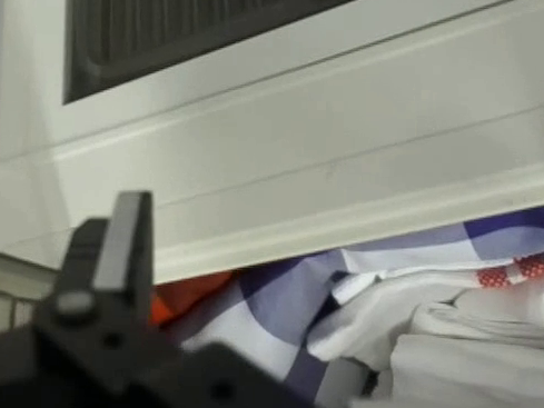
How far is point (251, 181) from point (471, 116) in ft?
0.21

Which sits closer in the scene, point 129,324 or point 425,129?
point 129,324

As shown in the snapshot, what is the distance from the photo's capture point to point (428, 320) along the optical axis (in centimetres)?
32.8

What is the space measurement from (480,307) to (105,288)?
0.22 m

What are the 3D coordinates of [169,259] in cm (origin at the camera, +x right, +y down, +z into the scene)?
(-3.1, 1.6, 24.4)

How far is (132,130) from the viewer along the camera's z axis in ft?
0.84

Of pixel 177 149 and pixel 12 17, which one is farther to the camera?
pixel 12 17

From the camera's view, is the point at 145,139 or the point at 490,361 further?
the point at 490,361

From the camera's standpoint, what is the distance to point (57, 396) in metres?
0.11

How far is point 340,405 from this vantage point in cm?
35.2

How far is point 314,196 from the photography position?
22.1cm

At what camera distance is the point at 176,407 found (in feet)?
0.29

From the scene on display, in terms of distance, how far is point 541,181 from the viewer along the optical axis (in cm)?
19.7

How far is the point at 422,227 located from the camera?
21.4cm

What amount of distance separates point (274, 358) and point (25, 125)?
12.4cm

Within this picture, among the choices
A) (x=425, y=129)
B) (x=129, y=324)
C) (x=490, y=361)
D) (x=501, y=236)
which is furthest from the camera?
(x=490, y=361)

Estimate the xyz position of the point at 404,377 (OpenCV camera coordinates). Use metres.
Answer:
(0.053, 0.069, 0.340)

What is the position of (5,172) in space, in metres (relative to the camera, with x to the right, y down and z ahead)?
(-0.093, -0.011, 0.280)

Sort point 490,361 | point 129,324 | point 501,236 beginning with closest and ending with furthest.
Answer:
point 129,324, point 501,236, point 490,361

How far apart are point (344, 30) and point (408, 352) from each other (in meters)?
0.16

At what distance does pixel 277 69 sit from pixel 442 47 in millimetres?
49

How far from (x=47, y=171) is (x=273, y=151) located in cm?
8.6

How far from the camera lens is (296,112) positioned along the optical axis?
230 millimetres
